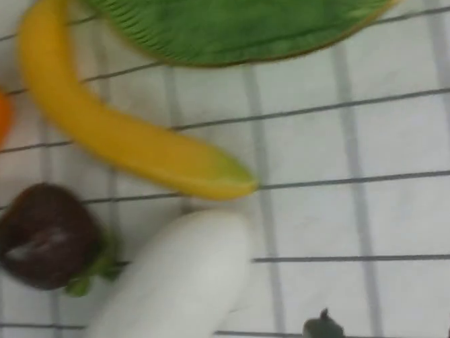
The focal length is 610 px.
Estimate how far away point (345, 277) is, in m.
0.315
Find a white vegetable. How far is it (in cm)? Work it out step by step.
Location: (179, 285)
Opposite edges: (123, 273), (211, 336)
Size in pixels = √((211 − 123)² + (336 − 273)²) = 108 px
Real size ≈ 5.6 cm
Depth = focal length × real size ÷ size in pixels = 610 × 5.6 ÷ 108 = 31.6 cm
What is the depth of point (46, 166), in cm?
39.0
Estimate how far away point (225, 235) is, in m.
0.315
